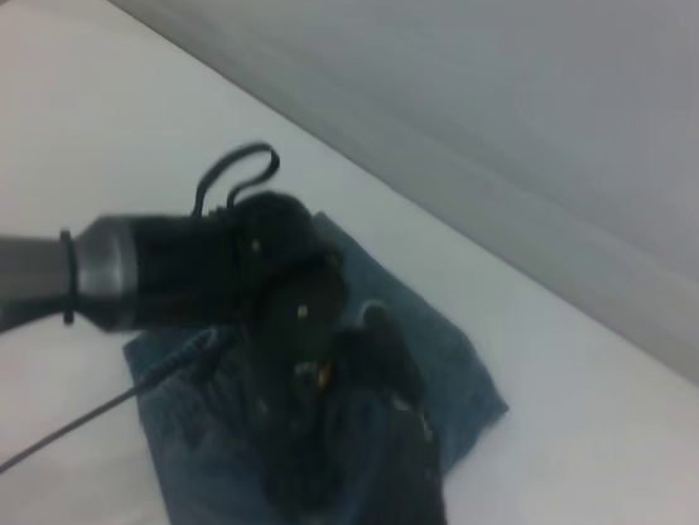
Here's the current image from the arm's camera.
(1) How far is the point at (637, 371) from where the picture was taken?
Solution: Approx. 70.4 centimeters.
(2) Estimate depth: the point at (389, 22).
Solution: Approx. 71.9 centimeters.
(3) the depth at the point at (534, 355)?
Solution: Approx. 71.1 centimeters.
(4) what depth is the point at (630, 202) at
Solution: Approx. 68.8 centimeters.
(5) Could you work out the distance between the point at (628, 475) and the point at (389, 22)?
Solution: Approx. 45.2 centimeters.
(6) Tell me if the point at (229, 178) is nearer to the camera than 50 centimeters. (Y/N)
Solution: N.
